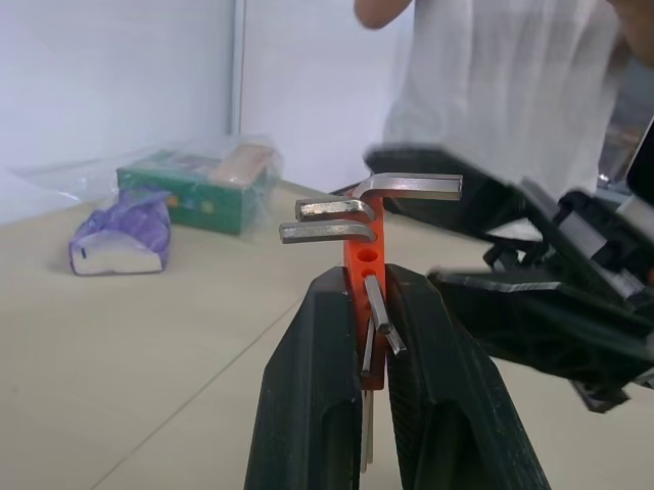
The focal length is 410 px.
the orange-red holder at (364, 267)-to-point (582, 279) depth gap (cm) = 3.8
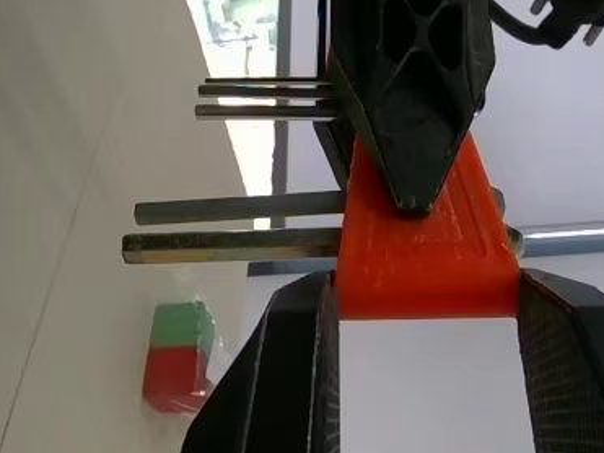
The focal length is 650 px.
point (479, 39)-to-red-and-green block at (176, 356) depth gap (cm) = 34.7
